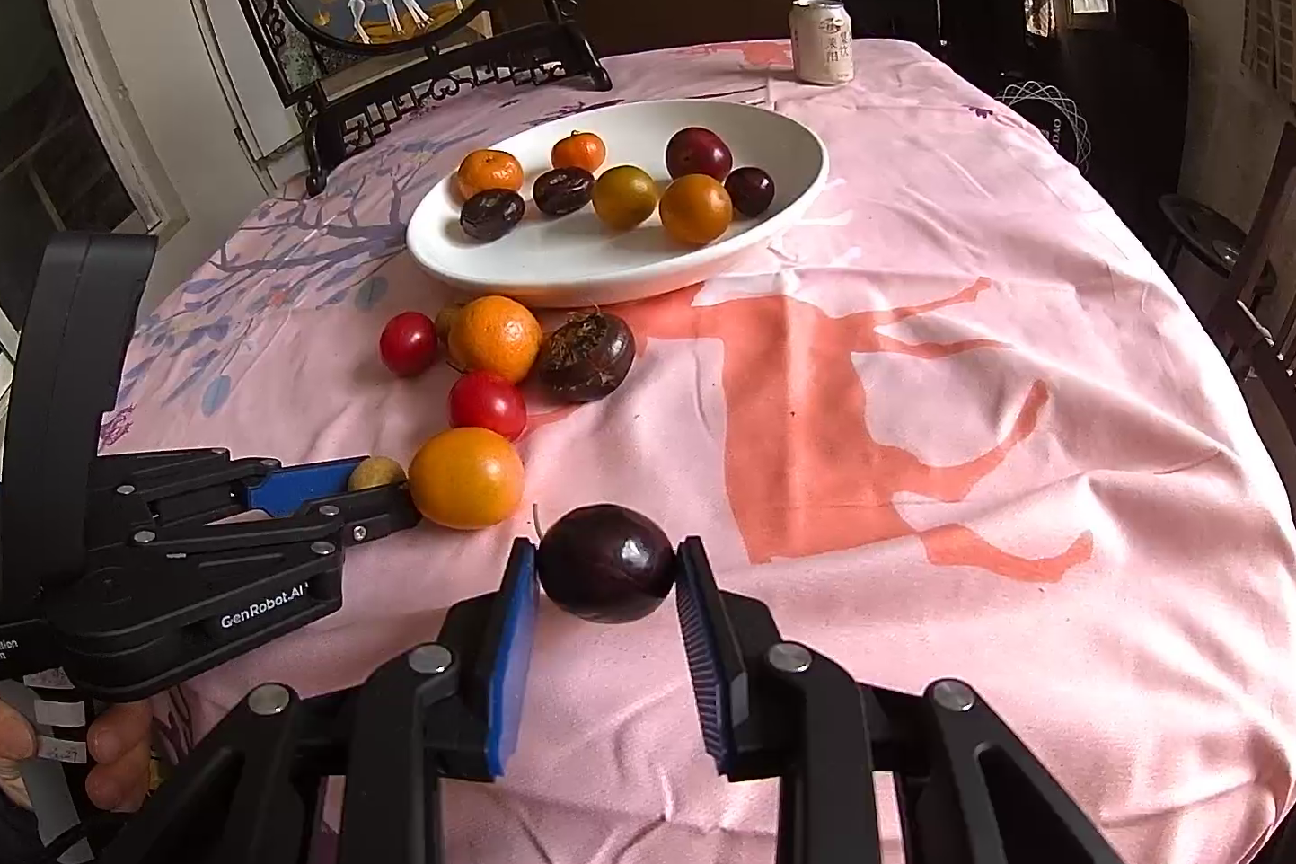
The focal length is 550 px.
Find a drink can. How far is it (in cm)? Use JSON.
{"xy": [821, 29], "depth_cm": 41.7}
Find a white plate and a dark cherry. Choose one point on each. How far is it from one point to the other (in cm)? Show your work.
White plate: pixel (571, 260), depth: about 29.2 cm
Dark cherry: pixel (606, 564), depth: about 11.0 cm
Gap in the image plane: about 11.7 cm
Depth gap = 29.2 - 11.0 = 18.2 cm
Total distance = sqrt(gap in the image plane^2 + depth gap^2) = sqrt(11.7^2 + 18.2^2) = 21.6 cm
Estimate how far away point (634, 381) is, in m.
0.227
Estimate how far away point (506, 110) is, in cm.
56.4
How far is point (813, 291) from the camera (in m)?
0.239
